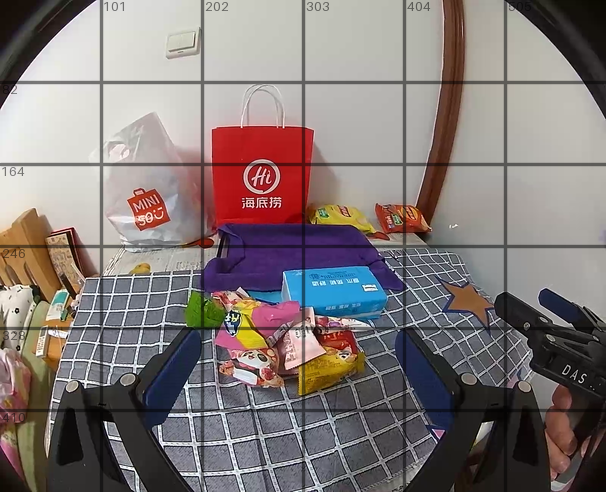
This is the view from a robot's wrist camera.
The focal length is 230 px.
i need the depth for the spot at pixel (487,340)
12.8in.
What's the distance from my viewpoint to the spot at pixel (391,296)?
16.9in.
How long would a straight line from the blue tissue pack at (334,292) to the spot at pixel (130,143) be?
18.1in.
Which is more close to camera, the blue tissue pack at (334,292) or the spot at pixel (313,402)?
The spot at pixel (313,402).
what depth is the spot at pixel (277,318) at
10.9in.
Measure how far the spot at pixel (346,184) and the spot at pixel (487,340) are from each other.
22.4in.
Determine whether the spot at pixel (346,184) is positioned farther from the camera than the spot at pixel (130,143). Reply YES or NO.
YES.
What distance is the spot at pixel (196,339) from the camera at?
3.9in.
